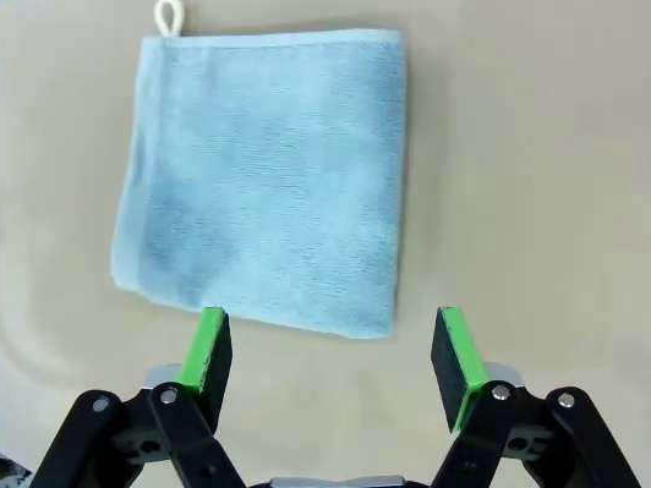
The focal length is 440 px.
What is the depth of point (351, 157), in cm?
25.5
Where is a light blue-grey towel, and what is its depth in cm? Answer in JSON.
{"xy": [261, 207], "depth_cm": 27.8}
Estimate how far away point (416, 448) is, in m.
0.28
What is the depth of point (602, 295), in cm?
22.9
